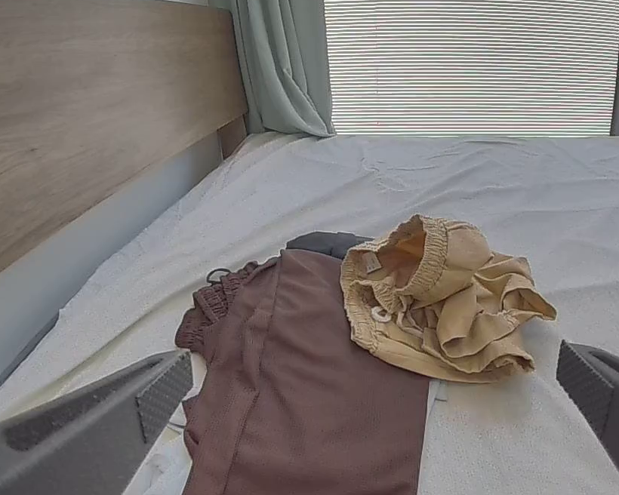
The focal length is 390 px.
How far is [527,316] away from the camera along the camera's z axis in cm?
43.8

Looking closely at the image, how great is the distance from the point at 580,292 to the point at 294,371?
439mm

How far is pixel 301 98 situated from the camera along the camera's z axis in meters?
1.318

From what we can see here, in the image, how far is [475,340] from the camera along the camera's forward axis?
424 millimetres

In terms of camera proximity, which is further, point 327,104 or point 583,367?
point 327,104

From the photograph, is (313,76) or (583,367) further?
(313,76)

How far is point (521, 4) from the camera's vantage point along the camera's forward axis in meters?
1.169

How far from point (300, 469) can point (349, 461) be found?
4.4 cm

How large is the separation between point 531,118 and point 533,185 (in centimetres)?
70.7

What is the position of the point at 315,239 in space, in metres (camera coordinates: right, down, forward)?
(0.010, -0.012, 0.641)

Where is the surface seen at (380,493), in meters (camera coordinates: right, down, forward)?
(0.055, 0.219, 0.323)

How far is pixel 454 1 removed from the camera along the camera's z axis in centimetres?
120.2

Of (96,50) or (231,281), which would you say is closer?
(231,281)

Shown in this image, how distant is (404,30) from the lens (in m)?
1.280

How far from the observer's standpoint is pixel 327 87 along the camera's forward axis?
135.1cm

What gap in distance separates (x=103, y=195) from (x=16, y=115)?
23.5cm

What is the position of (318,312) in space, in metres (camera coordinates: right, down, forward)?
(0.009, 0.077, 0.474)

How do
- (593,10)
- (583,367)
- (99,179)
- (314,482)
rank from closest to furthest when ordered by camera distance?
(583,367)
(314,482)
(99,179)
(593,10)

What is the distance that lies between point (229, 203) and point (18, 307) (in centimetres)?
47.7

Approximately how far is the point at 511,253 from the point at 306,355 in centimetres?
42.8

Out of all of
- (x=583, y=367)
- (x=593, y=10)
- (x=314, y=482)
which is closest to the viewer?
(x=583, y=367)

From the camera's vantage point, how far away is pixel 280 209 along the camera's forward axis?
845 mm

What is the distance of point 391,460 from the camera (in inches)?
13.62
